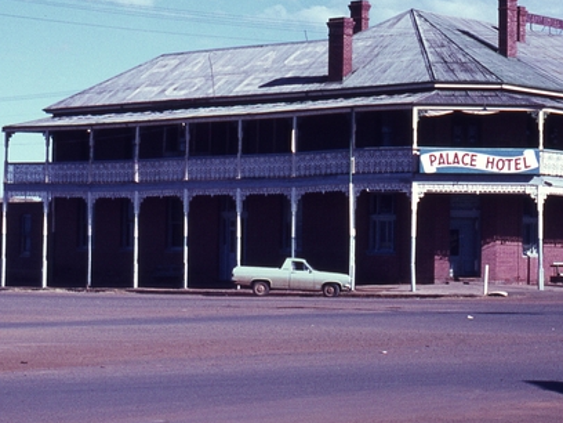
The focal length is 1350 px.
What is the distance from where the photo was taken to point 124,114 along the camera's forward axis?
181 feet

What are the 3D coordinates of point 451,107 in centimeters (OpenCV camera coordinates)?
(550, -338, 4408)

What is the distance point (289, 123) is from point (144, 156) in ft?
22.4

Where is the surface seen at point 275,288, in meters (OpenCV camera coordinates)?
(-0.21, 2.55, 45.25)

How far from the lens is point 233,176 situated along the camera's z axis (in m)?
49.3

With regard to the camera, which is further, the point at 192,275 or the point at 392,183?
the point at 192,275

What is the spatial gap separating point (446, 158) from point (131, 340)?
2298 cm

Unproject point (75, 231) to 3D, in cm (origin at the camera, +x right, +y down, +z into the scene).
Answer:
(-872, 86, 5670)

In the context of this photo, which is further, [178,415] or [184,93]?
[184,93]

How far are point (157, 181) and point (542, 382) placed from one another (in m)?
36.4

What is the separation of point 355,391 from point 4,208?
42715 mm

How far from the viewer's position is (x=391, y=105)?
44.5 metres

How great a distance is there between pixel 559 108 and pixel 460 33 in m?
8.05

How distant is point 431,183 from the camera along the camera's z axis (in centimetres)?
4448

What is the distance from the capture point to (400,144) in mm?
47275

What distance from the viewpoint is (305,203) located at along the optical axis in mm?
49735

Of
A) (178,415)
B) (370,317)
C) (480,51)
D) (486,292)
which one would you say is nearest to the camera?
(178,415)

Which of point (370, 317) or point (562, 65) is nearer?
point (370, 317)

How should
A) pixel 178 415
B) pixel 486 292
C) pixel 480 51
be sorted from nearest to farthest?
pixel 178 415, pixel 486 292, pixel 480 51

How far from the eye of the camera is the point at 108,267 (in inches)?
2183

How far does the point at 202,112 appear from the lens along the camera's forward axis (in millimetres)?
50843

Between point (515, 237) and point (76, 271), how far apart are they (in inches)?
748

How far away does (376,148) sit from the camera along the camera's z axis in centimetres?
4611
